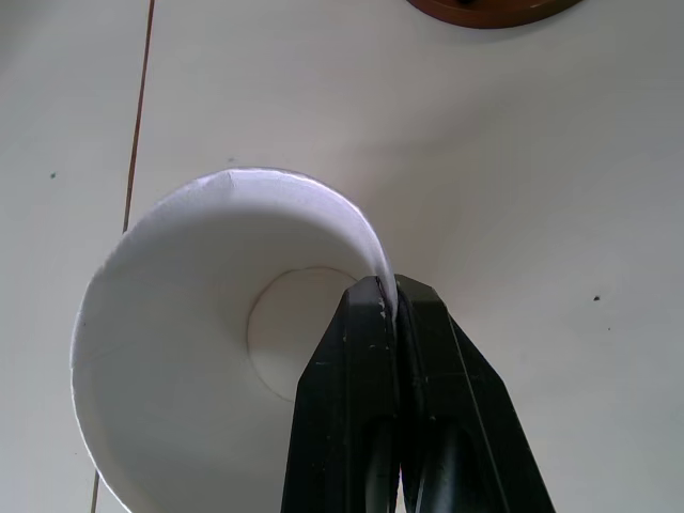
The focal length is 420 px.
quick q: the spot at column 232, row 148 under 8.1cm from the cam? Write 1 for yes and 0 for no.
0
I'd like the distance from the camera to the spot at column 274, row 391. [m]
Roughly 0.146m from the viewpoint.
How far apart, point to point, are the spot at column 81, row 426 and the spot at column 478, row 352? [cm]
Roughly 7.5cm in a straight line.
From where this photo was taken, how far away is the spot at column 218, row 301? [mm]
Depth: 129mm.
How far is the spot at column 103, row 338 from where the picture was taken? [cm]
Estimated at 8.9cm.
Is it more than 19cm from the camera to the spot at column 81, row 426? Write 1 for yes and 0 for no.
0
